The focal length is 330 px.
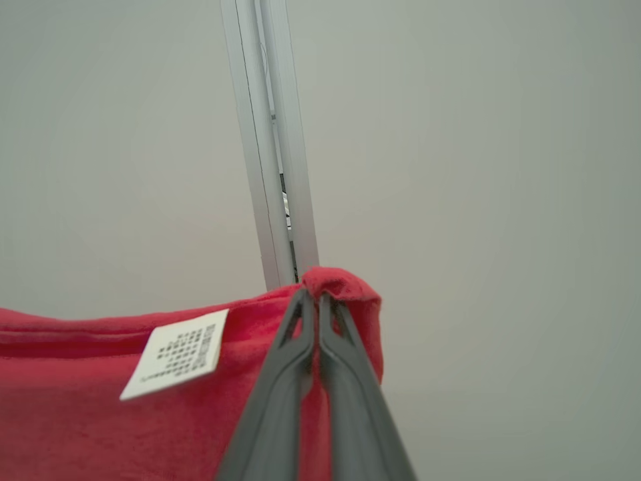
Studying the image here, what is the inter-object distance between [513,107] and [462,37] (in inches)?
3.08

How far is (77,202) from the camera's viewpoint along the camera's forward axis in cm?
43.2

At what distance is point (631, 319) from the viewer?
1.045 feet

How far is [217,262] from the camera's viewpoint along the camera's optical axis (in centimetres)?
42.0

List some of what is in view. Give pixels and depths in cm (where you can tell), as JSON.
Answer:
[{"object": "metal post", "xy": [272, 168], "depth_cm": 37.3}, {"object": "red garment", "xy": [18, 374]}, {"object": "white label", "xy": [175, 360]}]

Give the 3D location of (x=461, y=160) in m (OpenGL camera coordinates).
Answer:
(0.140, 0.079, -0.340)

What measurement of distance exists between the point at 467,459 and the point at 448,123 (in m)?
0.388

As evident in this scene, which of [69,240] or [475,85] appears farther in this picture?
[69,240]

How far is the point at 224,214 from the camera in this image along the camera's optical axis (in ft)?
1.316

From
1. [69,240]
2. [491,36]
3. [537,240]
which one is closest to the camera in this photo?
[491,36]

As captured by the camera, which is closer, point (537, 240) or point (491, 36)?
point (491, 36)

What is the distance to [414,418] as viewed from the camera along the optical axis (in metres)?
0.393

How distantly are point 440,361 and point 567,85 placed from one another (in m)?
0.299

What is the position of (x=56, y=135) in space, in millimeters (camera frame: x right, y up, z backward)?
(-339, 135, -417)

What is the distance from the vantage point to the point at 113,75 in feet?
1.301

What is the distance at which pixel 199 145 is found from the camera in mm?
392

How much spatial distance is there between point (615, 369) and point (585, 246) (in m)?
0.135

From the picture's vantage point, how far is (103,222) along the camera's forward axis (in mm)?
432
